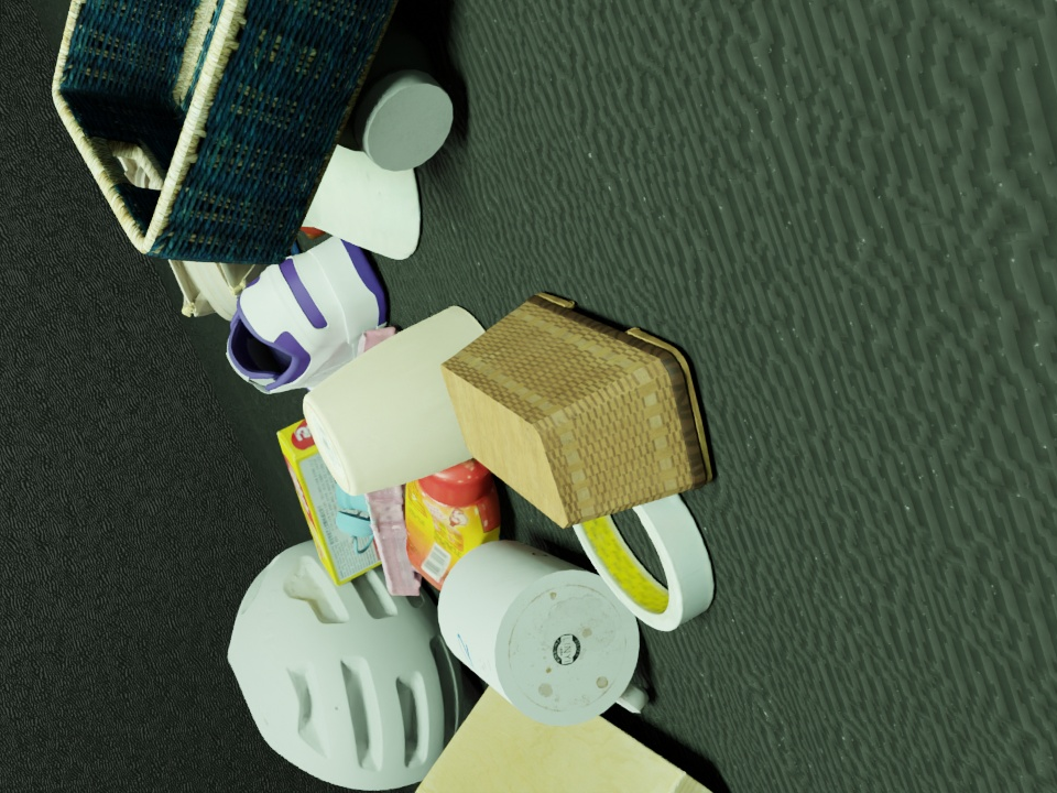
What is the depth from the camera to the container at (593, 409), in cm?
42.2
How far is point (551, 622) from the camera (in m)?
0.54
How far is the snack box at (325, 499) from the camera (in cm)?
94.7
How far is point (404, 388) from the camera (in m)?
0.55
